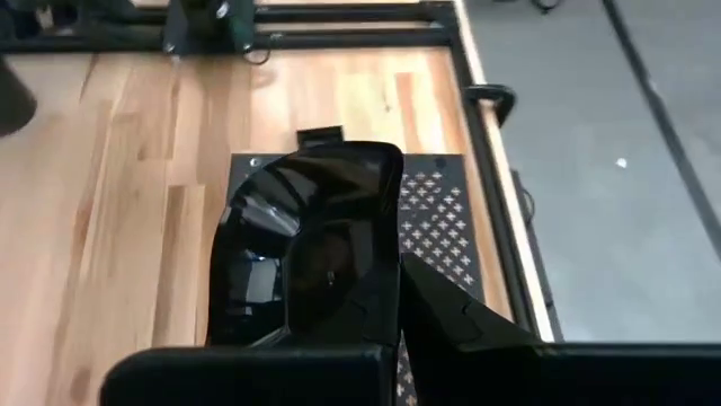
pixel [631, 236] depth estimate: 139cm
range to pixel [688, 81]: 173cm
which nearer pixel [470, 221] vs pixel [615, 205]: pixel [470, 221]
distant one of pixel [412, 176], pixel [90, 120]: pixel [90, 120]
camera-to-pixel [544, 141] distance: 152cm
